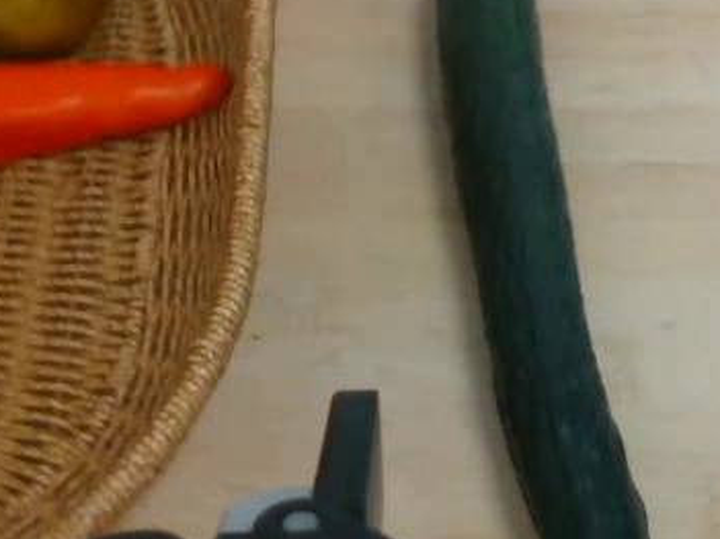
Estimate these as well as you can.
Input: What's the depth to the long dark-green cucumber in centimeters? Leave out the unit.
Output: 39.9
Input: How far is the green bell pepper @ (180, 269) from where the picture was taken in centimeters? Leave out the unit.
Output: Green bell pepper not visible
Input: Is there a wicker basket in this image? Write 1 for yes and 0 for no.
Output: 1
